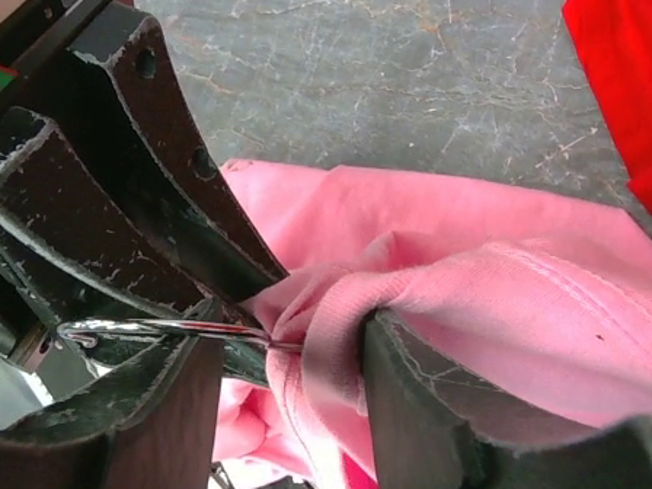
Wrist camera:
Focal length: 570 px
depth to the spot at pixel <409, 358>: 0.103 meters
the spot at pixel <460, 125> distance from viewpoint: 0.380 meters
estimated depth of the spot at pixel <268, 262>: 0.171 meters
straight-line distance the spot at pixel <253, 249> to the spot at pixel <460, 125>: 0.251 meters
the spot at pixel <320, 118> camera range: 0.428 meters
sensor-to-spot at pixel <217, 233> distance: 0.159 meters
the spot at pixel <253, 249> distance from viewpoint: 0.168 meters
